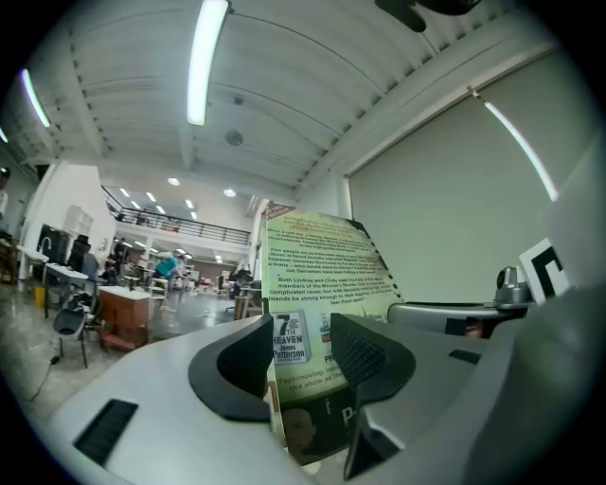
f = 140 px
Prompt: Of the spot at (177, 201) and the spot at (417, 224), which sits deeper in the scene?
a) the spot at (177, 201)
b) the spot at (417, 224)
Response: a

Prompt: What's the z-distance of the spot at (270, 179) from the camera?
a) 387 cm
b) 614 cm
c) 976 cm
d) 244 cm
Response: d

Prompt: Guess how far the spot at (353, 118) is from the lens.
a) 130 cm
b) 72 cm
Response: a

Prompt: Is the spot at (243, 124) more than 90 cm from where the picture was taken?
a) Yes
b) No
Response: a

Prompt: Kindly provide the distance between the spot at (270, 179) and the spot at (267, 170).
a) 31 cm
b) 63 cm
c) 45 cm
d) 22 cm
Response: d

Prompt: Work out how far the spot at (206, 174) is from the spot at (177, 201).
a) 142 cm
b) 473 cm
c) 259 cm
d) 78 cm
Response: b

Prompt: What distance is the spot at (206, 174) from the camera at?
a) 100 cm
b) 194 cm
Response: b

